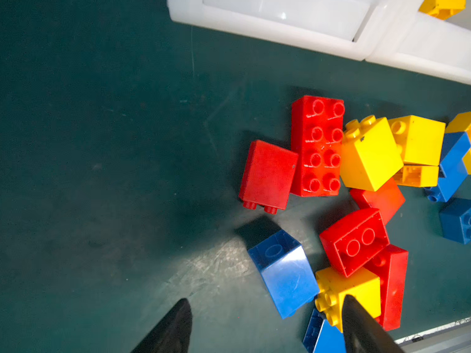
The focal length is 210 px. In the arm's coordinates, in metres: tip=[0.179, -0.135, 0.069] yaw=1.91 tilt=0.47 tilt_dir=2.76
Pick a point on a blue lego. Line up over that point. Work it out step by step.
Blue lego: pixel (278, 255)
Going straight down, the gripper lands at: (235, 245)
Offset right in the image ≈ 0.023 m
Offset up in the image ≈ 0.000 m
Image right, in the arm's axes = (cos(yaw), sin(yaw)) = (cos(1.91), sin(1.91)) = (-0.333, 0.943)
Image up, in the arm's axes = (-sin(yaw), cos(yaw)) = (-0.943, -0.333)
Move = offset right * image right + offset up * image up = 0.023 * (-0.333, 0.943) + 0.000 * (-0.943, -0.333) = (-0.008, 0.022) m
New position = tip + move = (0.179, -0.135) + (-0.008, 0.022) = (0.171, -0.113) m
Distance to move = sqrt((-0.008)^2 + 0.022^2) = 0.023 m
Lined up to begin with (within 0.02 m)? 0.023 >= 0.02, so no
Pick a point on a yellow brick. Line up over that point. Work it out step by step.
Yellow brick: pixel (371, 159)
Going straight down, the gripper lands at: (235, 245)
Offset right in the image ≈ 0.090 m
Offset up in the image ≈ 0.059 m
Image right, in the arm's axes = (cos(yaw), sin(yaw)) = (cos(1.91), sin(1.91)) = (-0.333, 0.943)
Image up, in the arm's axes = (-sin(yaw), cos(yaw)) = (-0.943, -0.333)
Move = offset right * image right + offset up * image up = 0.090 * (-0.333, 0.943) + 0.059 * (-0.943, -0.333) = (-0.086, 0.065) m
New position = tip + move = (0.179, -0.135) + (-0.086, 0.065) = (0.093, -0.070) m
Distance to move = sqrt((-0.086)^2 + 0.065^2) = 0.108 m
Lined up to begin with (within 0.02 m)? 0.108 >= 0.02, so no
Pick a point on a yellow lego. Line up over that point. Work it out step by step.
Yellow lego: pixel (469, 122)
Going straight down, the gripper lands at: (235, 245)
Offset right in the image ≈ 0.212 m
Offset up in the image ≈ 0.091 m
Image right, in the arm's axes = (cos(yaw), sin(yaw)) = (cos(1.91), sin(1.91)) = (-0.333, 0.943)
Image up, in the arm's axes = (-sin(yaw), cos(yaw)) = (-0.943, -0.333)
Move = offset right * image right + offset up * image up = 0.212 * (-0.333, 0.943) + 0.091 * (-0.943, -0.333) = (-0.156, 0.170) m
New position = tip + move = (0.179, -0.135) + (-0.156, 0.170) = (0.023, 0.035) m
Distance to move = sqrt((-0.156)^2 + 0.170^2) = 0.231 m
Lined up to begin with (within 0.02 m)? 0.231 >= 0.02, so no
